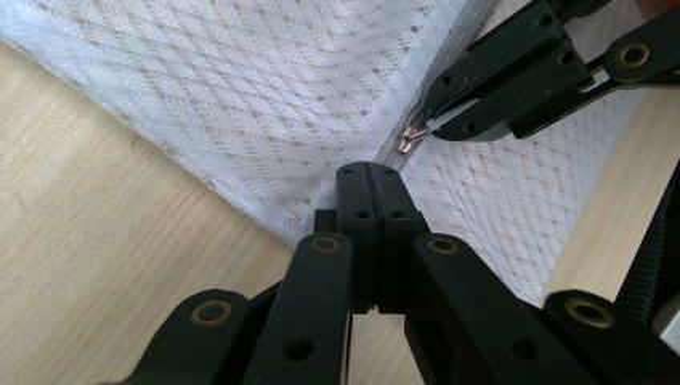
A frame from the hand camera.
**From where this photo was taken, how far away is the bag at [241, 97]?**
10.1 cm

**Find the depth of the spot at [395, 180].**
9.0 cm

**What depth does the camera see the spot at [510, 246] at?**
12.9 cm

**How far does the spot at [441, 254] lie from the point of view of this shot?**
6.8 cm

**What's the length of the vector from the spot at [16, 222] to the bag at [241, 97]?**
6.4 cm

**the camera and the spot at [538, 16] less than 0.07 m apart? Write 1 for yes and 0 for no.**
0

